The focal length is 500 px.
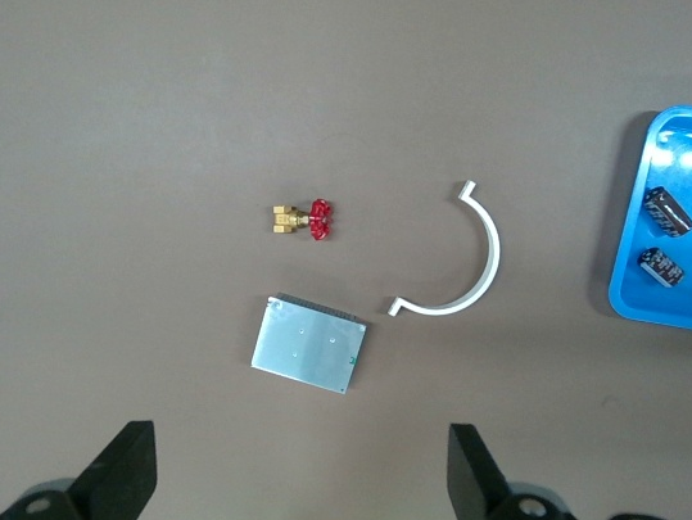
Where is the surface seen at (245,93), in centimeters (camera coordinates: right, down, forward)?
(-12.9, -21.4, 63.4)

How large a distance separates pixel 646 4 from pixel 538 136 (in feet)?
0.64

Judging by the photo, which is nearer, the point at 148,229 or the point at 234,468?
the point at 148,229

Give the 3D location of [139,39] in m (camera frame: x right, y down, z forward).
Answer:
(-0.265, -0.283, 0.627)

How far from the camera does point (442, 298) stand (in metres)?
0.67

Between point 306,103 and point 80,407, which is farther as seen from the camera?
point 80,407

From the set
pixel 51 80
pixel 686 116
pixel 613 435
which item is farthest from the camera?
pixel 613 435

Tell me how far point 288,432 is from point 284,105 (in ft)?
1.46

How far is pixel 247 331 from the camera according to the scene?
2.229ft

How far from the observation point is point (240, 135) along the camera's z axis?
64.1cm

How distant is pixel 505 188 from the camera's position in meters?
0.64

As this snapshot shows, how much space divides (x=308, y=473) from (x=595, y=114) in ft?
2.01

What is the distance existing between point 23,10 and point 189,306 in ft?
1.43

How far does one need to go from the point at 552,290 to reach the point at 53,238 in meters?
0.68

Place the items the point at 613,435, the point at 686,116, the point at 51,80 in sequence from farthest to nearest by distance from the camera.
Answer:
1. the point at 613,435
2. the point at 51,80
3. the point at 686,116

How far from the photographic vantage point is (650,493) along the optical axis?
697 millimetres

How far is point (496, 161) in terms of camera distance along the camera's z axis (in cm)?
63.8

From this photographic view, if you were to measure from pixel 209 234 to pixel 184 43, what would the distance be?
9.69 inches

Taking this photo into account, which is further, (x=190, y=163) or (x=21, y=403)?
(x=21, y=403)

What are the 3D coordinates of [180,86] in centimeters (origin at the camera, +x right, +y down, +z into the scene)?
(-21.4, -22.4, 63.4)

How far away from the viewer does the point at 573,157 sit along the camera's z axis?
25.00 inches

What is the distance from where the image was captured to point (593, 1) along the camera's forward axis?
1.993 feet

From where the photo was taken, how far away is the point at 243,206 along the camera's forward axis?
655mm
